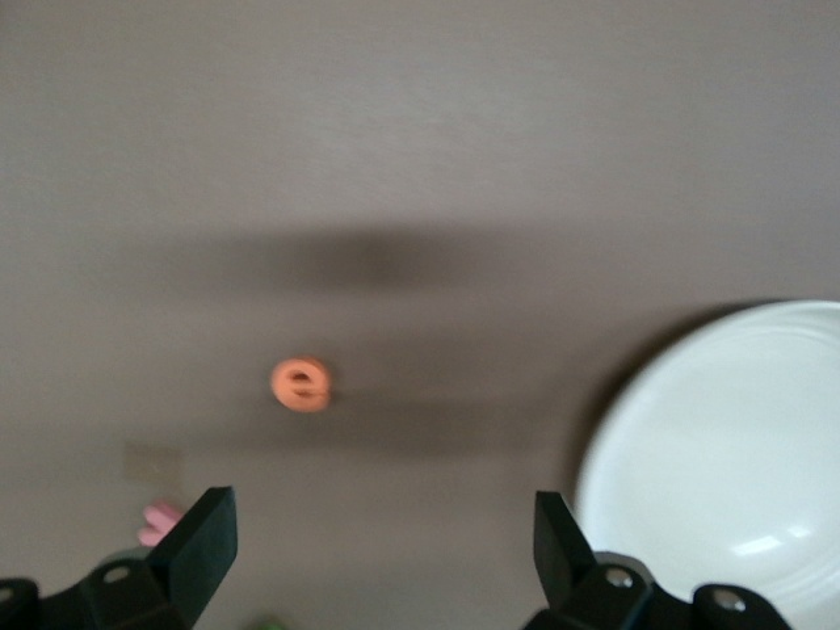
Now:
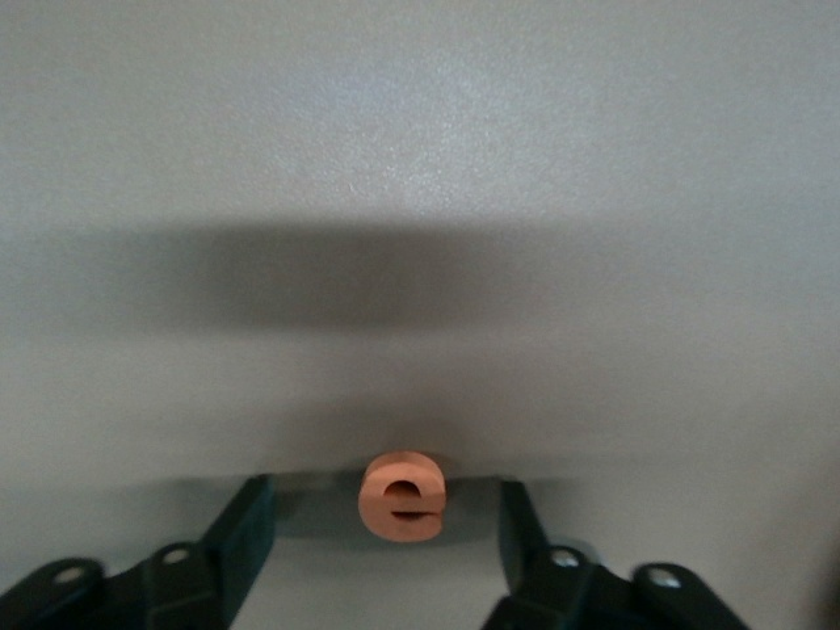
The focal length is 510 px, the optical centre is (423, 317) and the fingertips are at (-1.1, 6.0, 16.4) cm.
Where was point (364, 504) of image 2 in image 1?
[276, 387]
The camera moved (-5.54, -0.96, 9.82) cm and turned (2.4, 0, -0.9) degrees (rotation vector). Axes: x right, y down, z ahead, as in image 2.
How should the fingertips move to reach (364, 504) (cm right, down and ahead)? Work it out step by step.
Match in image 1: (276, 387)
Lens distortion: small
With the camera's turn undone = (276, 387) rotated by (-2.4, 0, 0.9) degrees = (274, 407)
Disparity in y = 407 − 504 = -97 px
Pixels from centre = 407 − 317 = 90 px
Depth = (focal length × move down − pixels from centre × move ahead) / disparity = (510 × (-0.96) − 90 × 9.82) / (-97) = (-489.6 − 883.8) / (-97) = -1373.4 / (-97) = 14.2 cm
Right of the camera = (x − centre x) × depth / focal length = (364 − 423) × 14.2 / 510 = -1.6 cm
Down from the camera = (y − centre y) × depth / focal length = (504 − 317) × 14.2 / 510 = 5.2 cm
From the fingertips = (right, down, depth) − fingertips = (-1.6, 5.2, 14.2) − (-1.1, 6.0, 16.4) = (-0.5, -0.8, -2.2) cm
Between the fingers? maybe
